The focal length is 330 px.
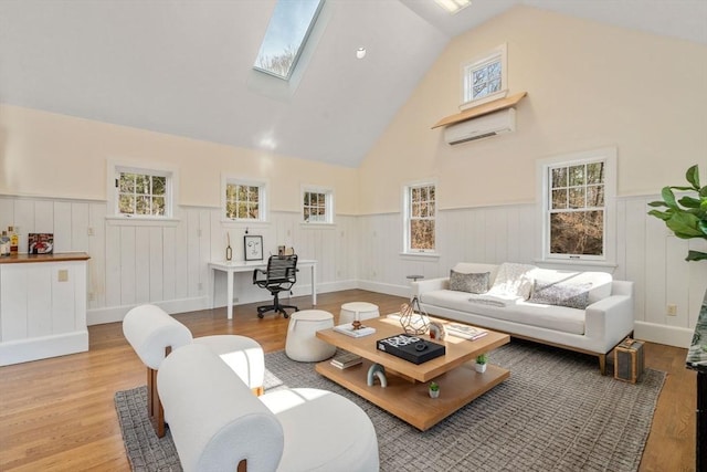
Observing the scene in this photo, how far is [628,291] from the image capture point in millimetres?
3385

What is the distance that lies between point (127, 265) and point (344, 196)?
4.01 m

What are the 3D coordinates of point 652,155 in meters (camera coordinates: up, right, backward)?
(0.86, 3.18, -3.54)

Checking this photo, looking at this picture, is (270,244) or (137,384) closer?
(137,384)

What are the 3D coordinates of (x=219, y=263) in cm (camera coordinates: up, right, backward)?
(-42, -205, -508)

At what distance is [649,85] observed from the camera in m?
3.55

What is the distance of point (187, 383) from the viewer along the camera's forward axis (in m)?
1.08

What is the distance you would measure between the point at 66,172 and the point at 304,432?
4.59 m

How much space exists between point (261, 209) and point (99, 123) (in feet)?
8.24

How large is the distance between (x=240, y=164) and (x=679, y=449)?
5786 millimetres

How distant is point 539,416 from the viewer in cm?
220

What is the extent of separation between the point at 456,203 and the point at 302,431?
4.60 metres

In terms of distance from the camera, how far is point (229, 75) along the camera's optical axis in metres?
4.54

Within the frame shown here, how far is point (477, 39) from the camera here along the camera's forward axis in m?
5.01

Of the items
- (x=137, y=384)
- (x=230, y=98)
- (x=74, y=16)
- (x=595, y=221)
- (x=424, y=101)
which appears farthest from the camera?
(x=424, y=101)

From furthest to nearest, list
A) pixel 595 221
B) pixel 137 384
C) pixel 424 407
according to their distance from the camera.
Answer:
pixel 595 221 > pixel 137 384 > pixel 424 407

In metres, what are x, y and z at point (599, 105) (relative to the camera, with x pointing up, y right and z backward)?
(1.53, 2.88, -3.89)

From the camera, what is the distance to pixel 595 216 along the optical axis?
13.3 ft

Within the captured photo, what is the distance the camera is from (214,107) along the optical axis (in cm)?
482

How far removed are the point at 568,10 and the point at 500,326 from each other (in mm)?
3756

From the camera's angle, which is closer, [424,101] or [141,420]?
[141,420]

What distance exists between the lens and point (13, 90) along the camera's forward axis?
12.1 feet
